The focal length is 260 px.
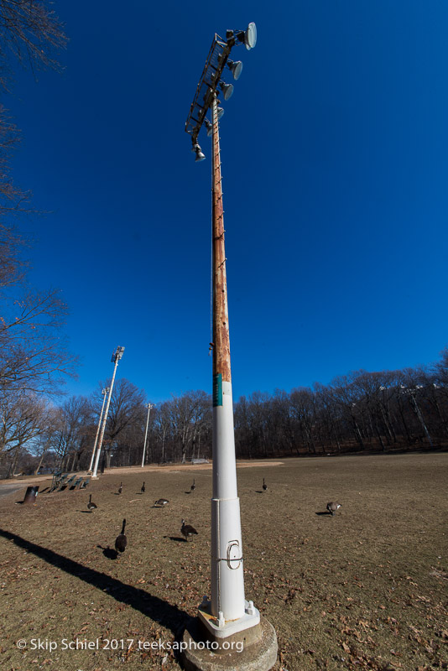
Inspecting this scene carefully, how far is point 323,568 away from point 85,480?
20732 mm

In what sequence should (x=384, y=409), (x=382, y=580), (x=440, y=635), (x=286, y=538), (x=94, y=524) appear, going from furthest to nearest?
(x=384, y=409), (x=94, y=524), (x=286, y=538), (x=382, y=580), (x=440, y=635)

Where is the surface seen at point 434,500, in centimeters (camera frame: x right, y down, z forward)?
(800, 627, 1005)

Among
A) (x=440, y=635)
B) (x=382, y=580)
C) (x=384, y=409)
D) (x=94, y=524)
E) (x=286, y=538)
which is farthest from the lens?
(x=384, y=409)

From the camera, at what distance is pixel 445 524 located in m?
7.28

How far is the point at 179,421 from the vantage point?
6538 centimetres

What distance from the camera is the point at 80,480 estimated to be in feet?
67.5

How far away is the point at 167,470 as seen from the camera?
114 ft

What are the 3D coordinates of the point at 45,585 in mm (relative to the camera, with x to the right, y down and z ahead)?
(-3249, 4549, 4812)

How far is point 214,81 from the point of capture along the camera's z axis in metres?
5.29

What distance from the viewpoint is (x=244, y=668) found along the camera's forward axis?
254 cm

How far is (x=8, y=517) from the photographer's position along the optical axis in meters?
10.3

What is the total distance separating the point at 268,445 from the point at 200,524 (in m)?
75.5

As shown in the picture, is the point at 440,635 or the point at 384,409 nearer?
the point at 440,635

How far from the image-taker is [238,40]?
16.1 ft

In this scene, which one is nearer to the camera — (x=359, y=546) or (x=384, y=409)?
(x=359, y=546)

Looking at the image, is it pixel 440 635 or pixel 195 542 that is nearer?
pixel 440 635

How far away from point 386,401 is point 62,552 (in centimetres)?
7052

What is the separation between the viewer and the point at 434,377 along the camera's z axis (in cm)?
5231

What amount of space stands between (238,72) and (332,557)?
10.0 m

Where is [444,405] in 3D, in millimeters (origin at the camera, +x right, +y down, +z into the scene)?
(44773, 14242, 53688)

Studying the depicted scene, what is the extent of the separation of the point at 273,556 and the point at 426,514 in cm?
593

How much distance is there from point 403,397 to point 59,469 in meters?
81.9
